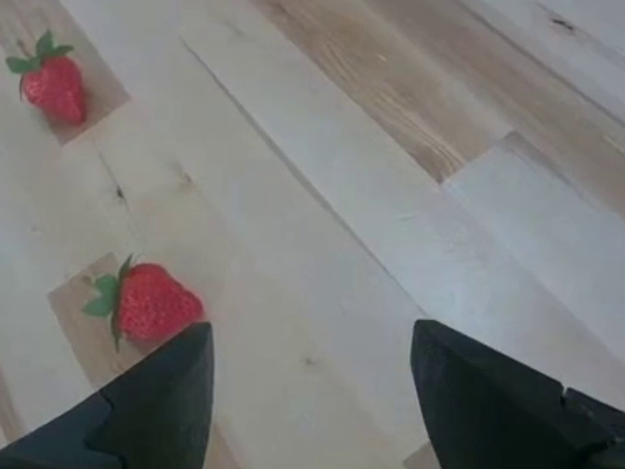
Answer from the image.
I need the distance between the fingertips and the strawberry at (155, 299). 5.0 inches.
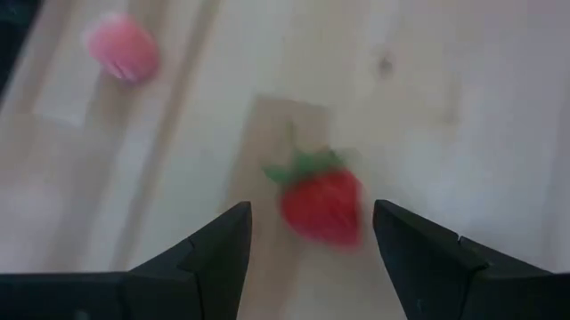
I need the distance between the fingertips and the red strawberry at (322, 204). 0.4 inches.
